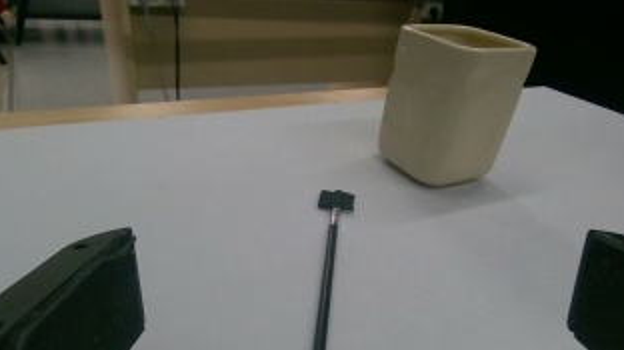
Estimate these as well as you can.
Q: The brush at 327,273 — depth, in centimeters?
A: 24.4 cm
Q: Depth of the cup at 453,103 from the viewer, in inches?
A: 11.9 in
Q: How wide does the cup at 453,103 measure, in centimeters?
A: 9.5 cm
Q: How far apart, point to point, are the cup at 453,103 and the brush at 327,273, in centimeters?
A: 15.8 cm
